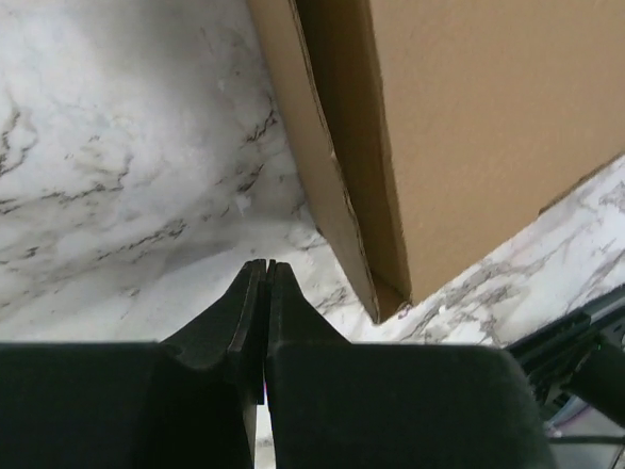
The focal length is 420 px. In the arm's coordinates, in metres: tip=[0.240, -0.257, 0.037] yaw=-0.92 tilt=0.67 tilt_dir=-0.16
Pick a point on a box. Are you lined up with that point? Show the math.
Box: at (450, 87)
Going straight down, the gripper lands at: (241, 244)
Offset right in the image ≈ 0.024 m
Offset up in the image ≈ 0.066 m
Image right, in the arm's axes = (cos(yaw), sin(yaw)) = (cos(-0.92), sin(-0.92)) = (0.606, -0.796)
Image up, in the arm's axes = (-sin(yaw), cos(yaw)) = (0.796, 0.606)
Move = offset right · image right + offset up · image up = 0.024 · (0.606, -0.796) + 0.066 · (0.796, 0.606) = (0.067, 0.021) m
Goal = tip + move = (0.240, -0.257) + (0.067, 0.021) = (0.307, -0.236) m
Length of the move = √(0.067² + 0.021²) = 0.070 m
Lined up (within 0.02 m)? 0.070 ≥ 0.02, so no
